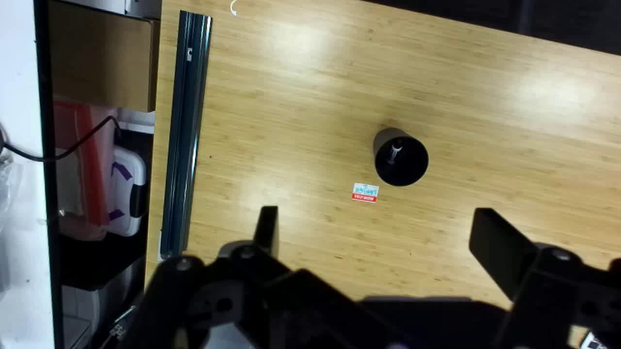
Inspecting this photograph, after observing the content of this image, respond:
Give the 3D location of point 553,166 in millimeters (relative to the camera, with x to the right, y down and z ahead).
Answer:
(483, -20, 706)

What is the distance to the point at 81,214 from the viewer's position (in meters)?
1.074

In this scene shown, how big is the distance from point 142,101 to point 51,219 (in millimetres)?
327

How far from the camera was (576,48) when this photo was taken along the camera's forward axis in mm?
632

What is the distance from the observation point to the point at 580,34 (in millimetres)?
1417

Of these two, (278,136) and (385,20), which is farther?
(278,136)

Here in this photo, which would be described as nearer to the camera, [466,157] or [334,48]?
[334,48]

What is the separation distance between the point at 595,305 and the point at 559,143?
706 mm

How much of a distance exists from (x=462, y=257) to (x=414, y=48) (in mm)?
460

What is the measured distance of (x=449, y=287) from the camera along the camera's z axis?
2.676ft

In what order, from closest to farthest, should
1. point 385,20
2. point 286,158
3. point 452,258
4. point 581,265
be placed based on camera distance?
point 581,265 → point 385,20 → point 286,158 → point 452,258

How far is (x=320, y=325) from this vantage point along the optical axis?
7.9 centimetres

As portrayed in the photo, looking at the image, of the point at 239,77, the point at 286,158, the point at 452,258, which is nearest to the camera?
the point at 239,77

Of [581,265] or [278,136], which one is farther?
[278,136]

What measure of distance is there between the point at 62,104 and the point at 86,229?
0.408 meters

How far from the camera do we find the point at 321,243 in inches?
31.60

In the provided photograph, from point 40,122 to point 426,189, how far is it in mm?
753

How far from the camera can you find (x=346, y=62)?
2.194ft

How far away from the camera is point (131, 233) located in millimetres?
1111

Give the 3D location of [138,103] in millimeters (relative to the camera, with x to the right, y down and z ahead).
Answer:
(-419, -177, 867)

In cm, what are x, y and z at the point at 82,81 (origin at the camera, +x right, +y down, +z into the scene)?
(-55.0, -22.9, 85.9)

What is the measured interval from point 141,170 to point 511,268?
1.054 m

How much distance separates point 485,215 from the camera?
0.147 m
